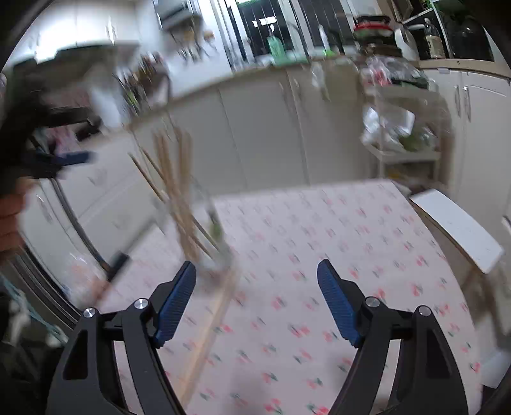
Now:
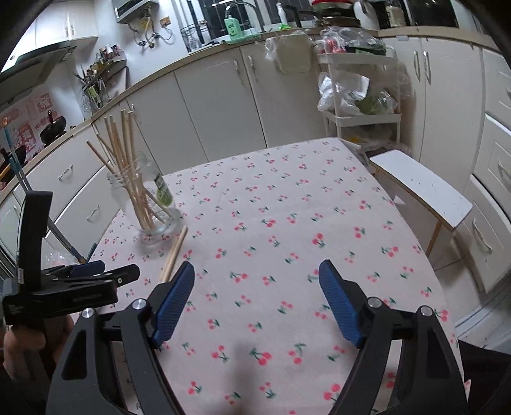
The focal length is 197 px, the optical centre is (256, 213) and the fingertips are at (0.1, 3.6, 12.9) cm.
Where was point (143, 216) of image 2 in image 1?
[189, 246]
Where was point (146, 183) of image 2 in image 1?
[196, 213]
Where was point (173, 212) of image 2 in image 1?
[224, 248]
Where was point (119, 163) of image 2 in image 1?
[167, 187]
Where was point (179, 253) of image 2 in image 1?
[231, 297]
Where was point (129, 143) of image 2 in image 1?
[178, 167]
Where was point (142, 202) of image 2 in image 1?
[189, 232]
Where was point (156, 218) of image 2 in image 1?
[202, 250]
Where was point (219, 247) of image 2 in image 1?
[278, 296]
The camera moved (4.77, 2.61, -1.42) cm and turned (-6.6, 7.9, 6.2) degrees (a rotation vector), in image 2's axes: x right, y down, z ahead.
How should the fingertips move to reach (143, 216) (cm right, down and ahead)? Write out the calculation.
Same point in image 1: (189, 246)
Lens distortion: too large to triangulate
Estimated depth ≈ 25.8 cm
Right of the camera ≈ -16.8 cm
Down from the camera ≈ 0.4 cm
From the fingertips = (right, down, depth) - fingertips = (-16.8, 0.4, 25.8) - (0.1, 3.6, 12.9) = (-16.9, -3.2, 12.9) cm
Would the fingertips close on that exact spot? no
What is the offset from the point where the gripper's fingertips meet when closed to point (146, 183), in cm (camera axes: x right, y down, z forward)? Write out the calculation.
Same point in image 1: (196, 213)
Lens distortion: too large to triangulate
Estimated depth ≈ 24.0 cm
Right of the camera ≈ -15.3 cm
Down from the camera ≈ -4.3 cm
From the fingertips = (right, down, depth) - fingertips = (-15.3, -4.3, 24.0) - (0.1, 3.6, 12.9) = (-15.4, -7.9, 11.1) cm
Would the fingertips close on that exact spot? no
